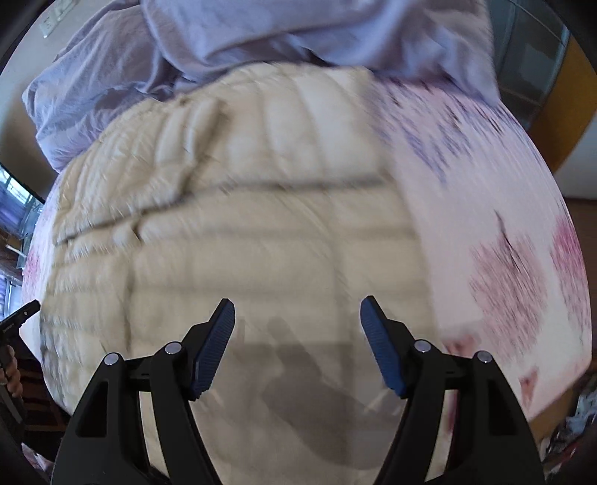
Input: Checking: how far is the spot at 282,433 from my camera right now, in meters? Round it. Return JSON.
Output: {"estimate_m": 0.11}
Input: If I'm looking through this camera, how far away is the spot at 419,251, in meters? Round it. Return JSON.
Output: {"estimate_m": 0.15}
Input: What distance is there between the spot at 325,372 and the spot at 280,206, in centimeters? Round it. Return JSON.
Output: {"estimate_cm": 13}
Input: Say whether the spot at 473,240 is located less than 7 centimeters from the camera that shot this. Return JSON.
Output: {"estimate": false}
